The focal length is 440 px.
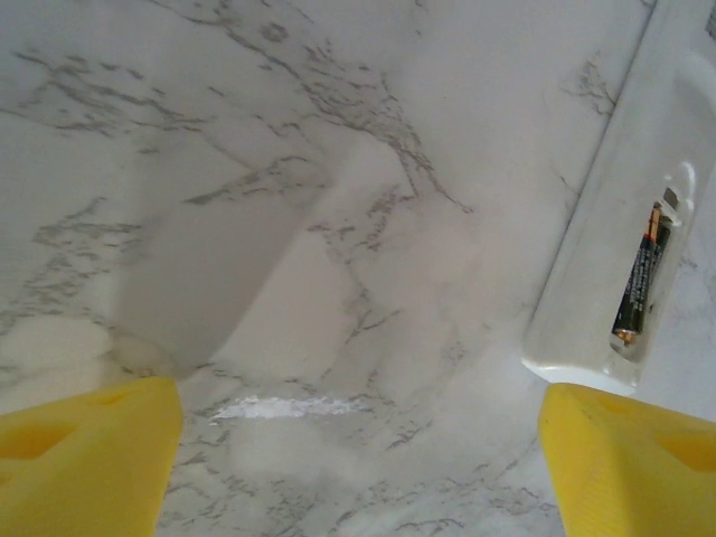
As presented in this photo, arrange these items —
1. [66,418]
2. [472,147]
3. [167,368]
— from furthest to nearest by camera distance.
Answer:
[472,147]
[167,368]
[66,418]

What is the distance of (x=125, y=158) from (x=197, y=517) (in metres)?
0.08

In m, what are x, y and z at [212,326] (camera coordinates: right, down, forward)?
(-0.033, 0.013, 0.099)

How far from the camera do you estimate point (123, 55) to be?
8.2cm

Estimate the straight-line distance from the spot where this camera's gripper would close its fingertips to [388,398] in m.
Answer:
0.03

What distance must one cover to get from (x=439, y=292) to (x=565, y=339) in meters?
0.05

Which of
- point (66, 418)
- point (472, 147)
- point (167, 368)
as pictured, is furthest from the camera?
point (472, 147)

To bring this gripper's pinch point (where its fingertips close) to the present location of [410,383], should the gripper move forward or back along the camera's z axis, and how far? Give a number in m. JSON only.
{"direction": "forward", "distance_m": 0.035}

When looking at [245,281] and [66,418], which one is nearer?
[66,418]

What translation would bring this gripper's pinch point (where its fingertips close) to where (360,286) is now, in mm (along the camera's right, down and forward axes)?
(0, -24, 21)

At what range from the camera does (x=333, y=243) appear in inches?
4.34

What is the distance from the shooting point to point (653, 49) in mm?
162

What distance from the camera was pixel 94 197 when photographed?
0.08m

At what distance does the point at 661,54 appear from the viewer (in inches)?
6.35

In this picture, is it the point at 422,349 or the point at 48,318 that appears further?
the point at 422,349

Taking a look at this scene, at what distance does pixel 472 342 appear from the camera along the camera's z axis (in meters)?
0.14

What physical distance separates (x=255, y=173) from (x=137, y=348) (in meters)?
0.04

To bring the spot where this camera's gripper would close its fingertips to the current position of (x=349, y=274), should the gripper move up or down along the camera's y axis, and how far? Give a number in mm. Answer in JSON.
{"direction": "up", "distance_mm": 28}

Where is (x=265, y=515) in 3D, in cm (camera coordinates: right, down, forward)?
(-2.4, 6.5, 11.3)

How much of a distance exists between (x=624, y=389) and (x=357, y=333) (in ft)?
0.33

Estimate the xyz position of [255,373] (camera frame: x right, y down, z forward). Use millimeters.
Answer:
(-24, 26, 106)

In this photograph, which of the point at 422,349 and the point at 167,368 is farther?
the point at 422,349

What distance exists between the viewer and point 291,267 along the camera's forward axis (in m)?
0.11

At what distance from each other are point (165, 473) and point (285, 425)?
0.03 metres

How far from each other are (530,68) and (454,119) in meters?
0.03

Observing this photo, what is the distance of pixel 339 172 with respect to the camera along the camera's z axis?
108 mm

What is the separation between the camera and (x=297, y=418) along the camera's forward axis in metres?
0.11
